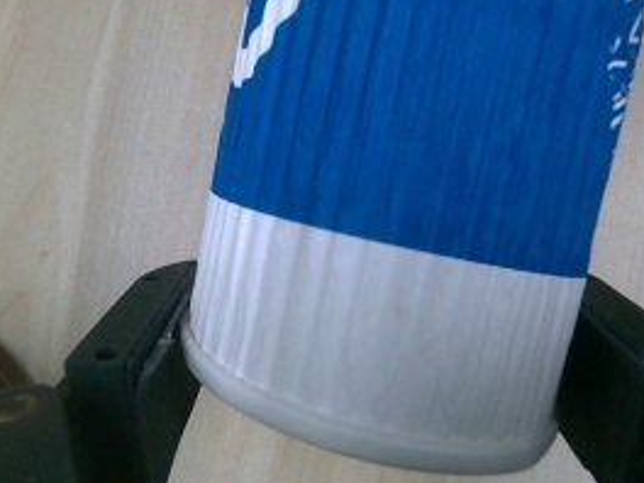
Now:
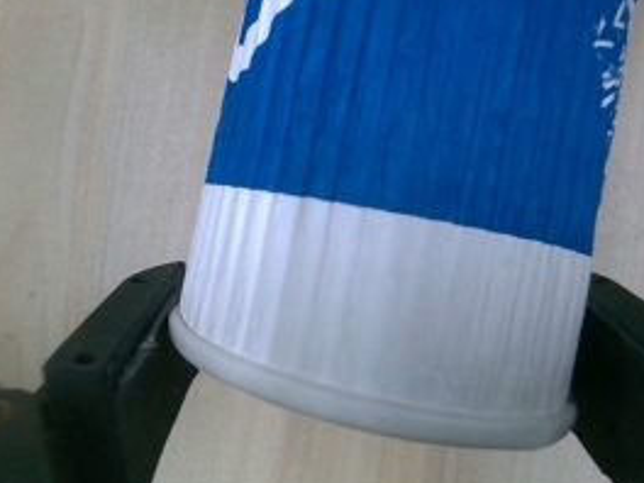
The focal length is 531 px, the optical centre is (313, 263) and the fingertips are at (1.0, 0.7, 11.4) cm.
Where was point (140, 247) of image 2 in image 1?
[156, 212]
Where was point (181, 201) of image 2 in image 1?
[200, 169]
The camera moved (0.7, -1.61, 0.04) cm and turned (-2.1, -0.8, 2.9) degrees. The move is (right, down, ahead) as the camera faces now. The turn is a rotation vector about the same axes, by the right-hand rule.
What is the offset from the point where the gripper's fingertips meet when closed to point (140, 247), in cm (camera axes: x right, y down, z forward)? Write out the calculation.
In image 1: (156, 212)
Lens distortion: small
With the camera's turn undone = (156, 212) rotated by (2.1, 0.8, -2.9) degrees = (161, 200)
Shift in y = 200 - 247 = -47 px
Pixels from centre = 200 - 263 = -63 px
Depth = (focal length · move down - pixels from centre · move ahead) / shift = (531 · (-1.61) - (-63) · 0.04) / (-47) = (-854.91 - (-2.52)) / (-47) = -852.39 / (-47) = 18.1 cm
Right of the camera = (x - centre x) · depth / focal length = (140 - 313) · 18.1 / 531 = -5.9 cm
Down from the camera = (y - centre y) · depth / focal length = (247 - 263) · 18.1 / 531 = -0.5 cm
Offset = (right, down, depth) - fingertips = (-5.9, -0.5, 18.1) - (1.0, 0.7, 11.4) = (-6.9, -1.2, 6.7) cm
Between the fingers? no
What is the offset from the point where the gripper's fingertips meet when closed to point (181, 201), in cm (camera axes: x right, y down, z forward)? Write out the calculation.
In image 1: (200, 169)
Lens distortion: small
With the camera's turn undone = (200, 169) rotated by (2.1, 0.8, -2.9) degrees = (202, 155)
Shift in y = 155 - 201 = -46 px
Pixels from centre = 155 - 263 = -108 px
Depth = (focal length · move down - pixels from centre · move ahead) / shift = (531 · (-1.61) - (-108) · 0.04) / (-46) = (-854.91 - (-4.32)) / (-46) = -850.59 / (-46) = 18.5 cm
Right of the camera = (x - centre x) · depth / focal length = (181 - 313) · 18.5 / 531 = -4.6 cm
Down from the camera = (y - centre y) · depth / focal length = (201 - 263) · 18.5 / 531 = -2.2 cm
Offset = (right, down, depth) - fingertips = (-4.6, -2.2, 18.5) - (1.0, 0.7, 11.4) = (-5.6, -2.9, 7.1) cm
Between the fingers? no
